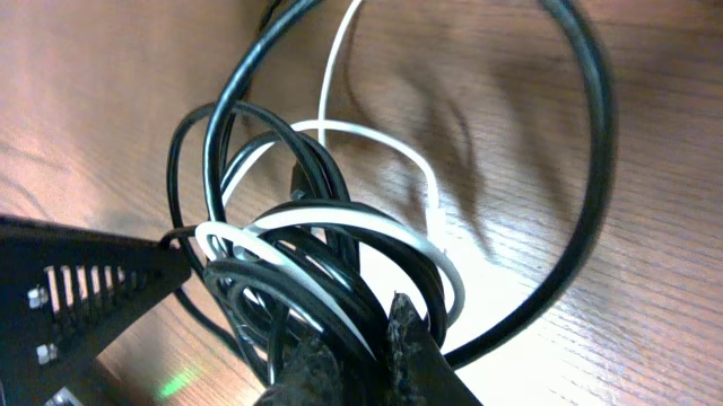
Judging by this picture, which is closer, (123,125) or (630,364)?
(630,364)

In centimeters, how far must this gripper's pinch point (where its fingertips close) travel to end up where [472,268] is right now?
9.6

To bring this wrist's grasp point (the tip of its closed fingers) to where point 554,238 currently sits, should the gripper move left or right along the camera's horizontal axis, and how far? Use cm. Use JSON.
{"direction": "right", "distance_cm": 8.3}

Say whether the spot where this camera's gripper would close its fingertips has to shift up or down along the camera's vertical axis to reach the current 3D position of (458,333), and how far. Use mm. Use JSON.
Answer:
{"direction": "down", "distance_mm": 31}

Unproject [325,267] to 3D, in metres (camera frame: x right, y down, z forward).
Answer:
(-0.008, 0.016, 0.091)

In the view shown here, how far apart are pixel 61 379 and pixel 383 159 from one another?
0.517ft

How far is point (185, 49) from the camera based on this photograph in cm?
23.8

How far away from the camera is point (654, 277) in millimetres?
141

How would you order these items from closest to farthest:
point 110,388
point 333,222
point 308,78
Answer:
point 333,222 < point 308,78 < point 110,388

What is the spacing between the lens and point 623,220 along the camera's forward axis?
0.143m

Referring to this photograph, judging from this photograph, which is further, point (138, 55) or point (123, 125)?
point (123, 125)

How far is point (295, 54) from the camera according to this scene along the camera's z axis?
19.9 centimetres

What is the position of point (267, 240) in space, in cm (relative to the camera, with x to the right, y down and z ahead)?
(-2.3, 1.0, 9.2)

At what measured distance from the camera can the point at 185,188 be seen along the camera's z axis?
0.852 feet

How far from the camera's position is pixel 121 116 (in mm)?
282

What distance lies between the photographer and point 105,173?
0.999 ft

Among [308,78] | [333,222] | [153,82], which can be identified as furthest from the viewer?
[153,82]

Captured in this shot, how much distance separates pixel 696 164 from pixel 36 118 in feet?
1.574

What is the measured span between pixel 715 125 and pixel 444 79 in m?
0.098

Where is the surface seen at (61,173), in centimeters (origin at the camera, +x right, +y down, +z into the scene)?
(-27.7, -2.6, 33.8)

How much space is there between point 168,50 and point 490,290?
0.818ft

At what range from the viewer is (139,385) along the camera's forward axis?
33.7 centimetres

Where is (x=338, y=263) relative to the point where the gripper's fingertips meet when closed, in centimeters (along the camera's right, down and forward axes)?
(-0.5, -2.0, -0.4)

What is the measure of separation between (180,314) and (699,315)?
312 millimetres

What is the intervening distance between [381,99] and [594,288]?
0.413 feet

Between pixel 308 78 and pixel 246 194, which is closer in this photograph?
pixel 308 78

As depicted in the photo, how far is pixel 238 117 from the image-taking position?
0.228m
